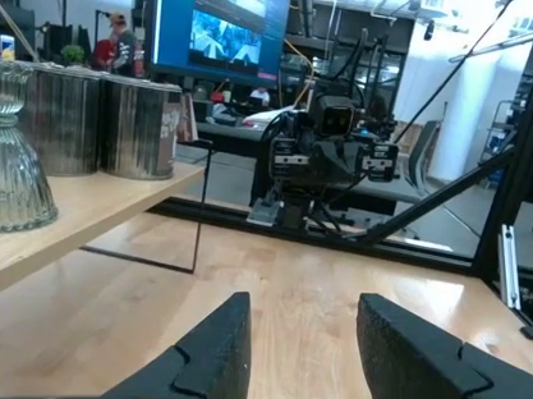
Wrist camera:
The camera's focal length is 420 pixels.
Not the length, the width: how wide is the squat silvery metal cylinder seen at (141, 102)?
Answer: 0.065 m
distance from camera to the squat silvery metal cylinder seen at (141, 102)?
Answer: 0.382 m
